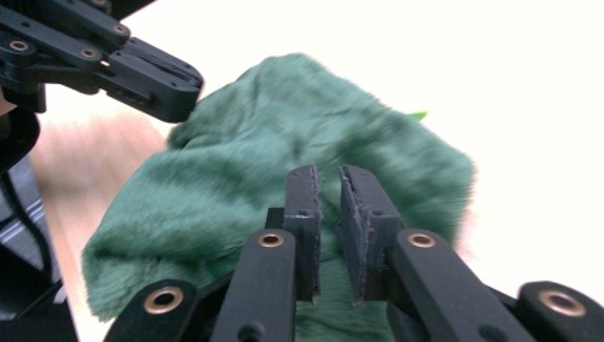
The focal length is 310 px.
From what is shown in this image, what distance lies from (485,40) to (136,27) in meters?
0.382

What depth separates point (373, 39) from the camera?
10.20 inches

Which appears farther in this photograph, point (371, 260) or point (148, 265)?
point (148, 265)

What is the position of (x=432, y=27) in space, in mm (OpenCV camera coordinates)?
(107, -117, 251)

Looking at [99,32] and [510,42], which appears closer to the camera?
[99,32]

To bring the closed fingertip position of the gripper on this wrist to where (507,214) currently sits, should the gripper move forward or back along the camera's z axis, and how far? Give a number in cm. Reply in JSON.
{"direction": "forward", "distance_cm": 4.0}

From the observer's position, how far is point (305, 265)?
74mm

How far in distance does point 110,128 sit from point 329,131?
22.9cm

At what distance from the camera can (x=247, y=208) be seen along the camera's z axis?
4.56 inches

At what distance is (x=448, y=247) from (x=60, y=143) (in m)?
0.326

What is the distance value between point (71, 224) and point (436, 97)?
10.44 inches

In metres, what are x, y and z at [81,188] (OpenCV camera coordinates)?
(-0.167, 0.014, 0.234)

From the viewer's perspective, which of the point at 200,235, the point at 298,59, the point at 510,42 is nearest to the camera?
the point at 200,235

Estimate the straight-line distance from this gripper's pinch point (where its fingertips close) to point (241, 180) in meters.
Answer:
0.033

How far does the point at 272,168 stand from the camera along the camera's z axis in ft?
0.404

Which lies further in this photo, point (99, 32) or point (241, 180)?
point (99, 32)

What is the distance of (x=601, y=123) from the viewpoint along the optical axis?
0.556 feet

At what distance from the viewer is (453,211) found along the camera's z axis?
0.098 m

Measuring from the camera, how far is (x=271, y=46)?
0.287 meters

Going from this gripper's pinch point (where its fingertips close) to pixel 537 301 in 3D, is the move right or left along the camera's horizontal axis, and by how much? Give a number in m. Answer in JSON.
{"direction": "right", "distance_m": 0.032}

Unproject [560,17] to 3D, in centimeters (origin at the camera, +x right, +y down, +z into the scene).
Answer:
(18.9, -11.2, 22.5)

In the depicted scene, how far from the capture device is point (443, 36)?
24.2cm

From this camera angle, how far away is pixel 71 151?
0.864 feet

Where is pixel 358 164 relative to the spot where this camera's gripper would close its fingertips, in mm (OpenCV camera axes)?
(12, -9, 3)

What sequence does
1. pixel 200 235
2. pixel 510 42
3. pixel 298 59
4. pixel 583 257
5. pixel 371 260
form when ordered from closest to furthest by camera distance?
pixel 371 260 → pixel 200 235 → pixel 583 257 → pixel 298 59 → pixel 510 42

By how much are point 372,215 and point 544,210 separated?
129mm

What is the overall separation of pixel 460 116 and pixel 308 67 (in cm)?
10.1
